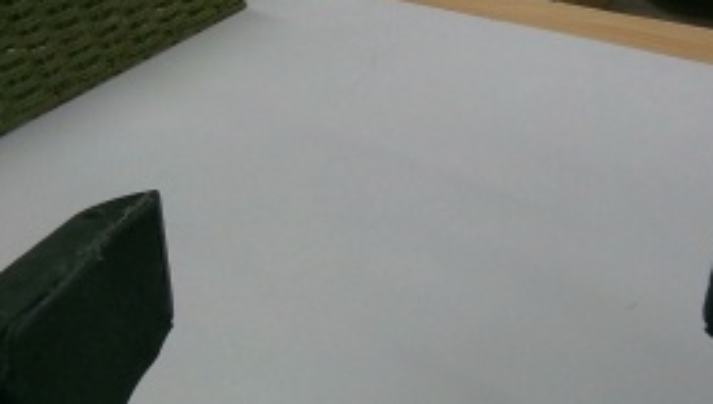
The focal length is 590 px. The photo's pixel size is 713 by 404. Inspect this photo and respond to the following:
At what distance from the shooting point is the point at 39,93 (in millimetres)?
428

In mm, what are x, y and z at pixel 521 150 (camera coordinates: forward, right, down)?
(331, 95, -29)

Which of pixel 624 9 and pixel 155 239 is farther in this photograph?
pixel 624 9

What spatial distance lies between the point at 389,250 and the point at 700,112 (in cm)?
20.6

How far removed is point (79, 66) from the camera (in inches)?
17.46

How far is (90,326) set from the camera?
73mm

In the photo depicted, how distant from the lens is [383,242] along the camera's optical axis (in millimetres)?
292

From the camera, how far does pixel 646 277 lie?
0.253 m

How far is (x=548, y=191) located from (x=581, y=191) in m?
0.016

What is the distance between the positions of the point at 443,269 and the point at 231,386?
10.4 cm

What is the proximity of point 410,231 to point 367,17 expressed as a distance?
0.856 feet

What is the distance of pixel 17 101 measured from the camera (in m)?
0.419

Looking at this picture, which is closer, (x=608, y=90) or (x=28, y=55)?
(x=608, y=90)

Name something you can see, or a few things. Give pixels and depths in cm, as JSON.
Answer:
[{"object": "basket wall", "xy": [14, 1], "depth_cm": 39.5}]

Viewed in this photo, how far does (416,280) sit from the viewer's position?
271mm

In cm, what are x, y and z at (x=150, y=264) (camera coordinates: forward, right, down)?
(8.6, -2.9, 0.9)

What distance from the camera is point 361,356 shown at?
0.245 metres

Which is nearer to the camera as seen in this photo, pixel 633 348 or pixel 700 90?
pixel 633 348
